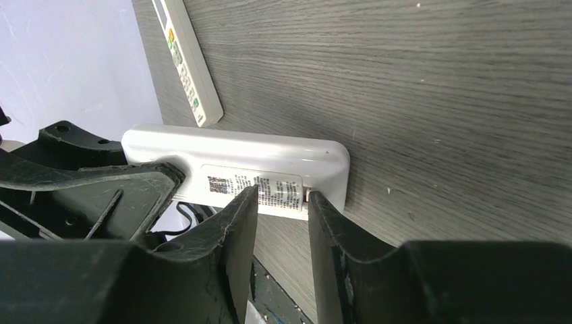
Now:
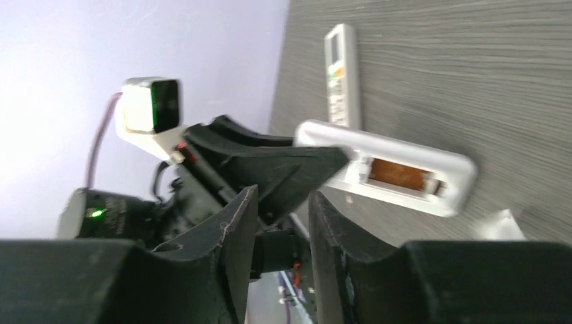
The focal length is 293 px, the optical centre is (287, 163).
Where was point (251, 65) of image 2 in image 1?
[117, 54]
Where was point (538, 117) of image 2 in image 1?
[339, 26]
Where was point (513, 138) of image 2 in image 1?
[327, 62]
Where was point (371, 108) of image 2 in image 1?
[216, 68]
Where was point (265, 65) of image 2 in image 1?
[134, 49]
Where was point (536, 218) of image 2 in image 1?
[373, 156]
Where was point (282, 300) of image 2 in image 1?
hidden
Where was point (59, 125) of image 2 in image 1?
out of view
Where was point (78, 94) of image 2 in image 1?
out of view
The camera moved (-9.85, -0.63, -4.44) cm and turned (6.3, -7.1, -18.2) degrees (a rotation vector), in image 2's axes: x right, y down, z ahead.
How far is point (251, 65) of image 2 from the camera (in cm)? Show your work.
Same point in image 1: (117, 54)
Lens distortion: small
With the camera's turn undone = (117, 54) rotated by (-6.3, 7.1, 18.2) degrees = (200, 56)
Parallax in x = 200 - 251 = -51 px
Pixels from centre = 200 - 287 = -87 px
Depth = (focal length * move right - pixels from centre * move ahead) / parallax = (293 * (-9.85) - (-87) * (-4.44)) / (-51) = (-2886.05 - 386.28) / (-51) = -3272.33 / (-51) = 64.2 cm
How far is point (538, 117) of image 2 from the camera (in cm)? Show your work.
Same point in image 1: (339, 26)
Lens distortion: small
With the camera's turn undone = (339, 26) rotated by (-6.3, 7.1, 18.2) degrees = (410, 87)
Parallax in x = 410 - 538 = -128 px
Pixels from centre = 410 - 287 = 123 px
Depth = (focal length * move right - pixels from centre * move ahead) / parallax = (293 * (-9.85) - 123 * (-4.44)) / (-128) = (-2886.05 - (-546.12)) / (-128) = -2339.93 / (-128) = 18.3 cm
